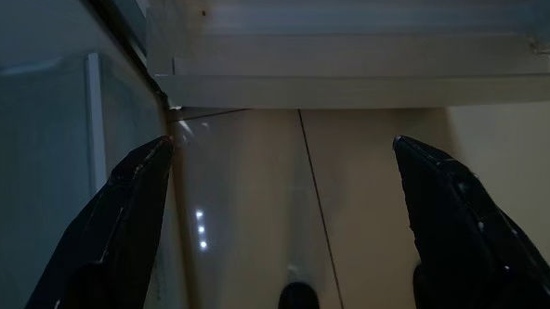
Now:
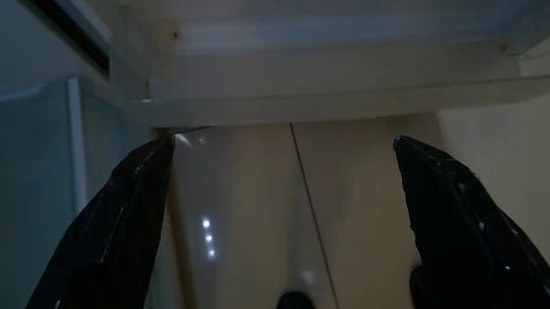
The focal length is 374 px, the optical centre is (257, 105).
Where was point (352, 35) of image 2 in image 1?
[382, 24]
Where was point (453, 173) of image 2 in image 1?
on the gripper
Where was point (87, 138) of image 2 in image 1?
[105, 116]
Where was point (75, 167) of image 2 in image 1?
[93, 145]
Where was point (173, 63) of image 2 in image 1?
[200, 42]
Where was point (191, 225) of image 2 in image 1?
[196, 213]
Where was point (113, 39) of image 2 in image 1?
[150, 10]
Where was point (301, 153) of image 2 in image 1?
[309, 145]
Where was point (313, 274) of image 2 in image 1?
[316, 265]
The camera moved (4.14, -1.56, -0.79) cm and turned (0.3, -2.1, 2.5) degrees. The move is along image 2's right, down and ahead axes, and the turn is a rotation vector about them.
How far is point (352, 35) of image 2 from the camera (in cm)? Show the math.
Same point in image 1: (382, 24)
Lens distortion: small
Without the rotation = (382, 24) rotated by (-0.3, 2.1, -2.5) degrees = (394, 19)
Disparity in x = 394 − 352 = 42 px
Pixels from centre = 394 − 257 = 137 px
Depth = (focal length × move right − pixels from centre × move ahead) / disparity = (374 × 4.14 − 137 × (-0.79)) / 42 = (1548.36 − (-108.23)) / 42 = 1656.59 / 42 = 39.4 cm
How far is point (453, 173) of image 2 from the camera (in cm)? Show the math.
Same point in image 1: it moves with the camera, so can't triangulate
Depth by eye ≈ 8.2 cm
